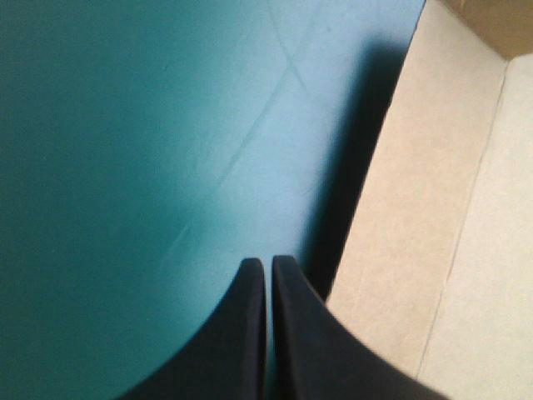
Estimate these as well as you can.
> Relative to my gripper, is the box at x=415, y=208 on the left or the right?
right
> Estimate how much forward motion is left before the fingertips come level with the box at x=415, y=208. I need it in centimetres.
~15.0cm
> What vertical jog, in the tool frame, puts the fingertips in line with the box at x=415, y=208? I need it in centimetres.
down by 4.4cm
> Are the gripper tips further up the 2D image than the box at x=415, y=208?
no
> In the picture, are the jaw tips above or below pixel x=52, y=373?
above
